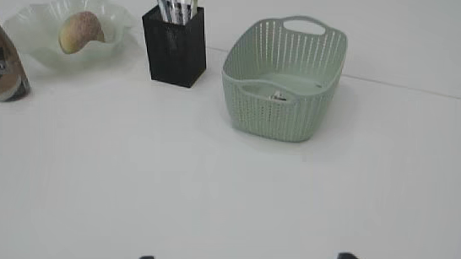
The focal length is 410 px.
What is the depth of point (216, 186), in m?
0.520
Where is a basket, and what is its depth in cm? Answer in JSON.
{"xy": [282, 72], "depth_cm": 71.9}
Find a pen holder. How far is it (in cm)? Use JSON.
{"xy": [175, 45], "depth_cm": 63.8}
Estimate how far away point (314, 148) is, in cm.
58.3
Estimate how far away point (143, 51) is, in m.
0.766
